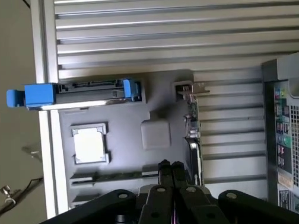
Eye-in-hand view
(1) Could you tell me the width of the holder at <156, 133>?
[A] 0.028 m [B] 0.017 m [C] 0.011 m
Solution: A
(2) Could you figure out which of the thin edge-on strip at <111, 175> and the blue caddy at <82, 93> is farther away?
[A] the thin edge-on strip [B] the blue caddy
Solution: A
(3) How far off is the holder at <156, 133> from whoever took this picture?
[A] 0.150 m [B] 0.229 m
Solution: B
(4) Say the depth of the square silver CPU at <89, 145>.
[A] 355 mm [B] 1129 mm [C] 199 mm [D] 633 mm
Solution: A
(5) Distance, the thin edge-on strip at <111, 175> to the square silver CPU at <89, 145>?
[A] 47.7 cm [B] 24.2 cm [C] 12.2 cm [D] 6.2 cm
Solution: D
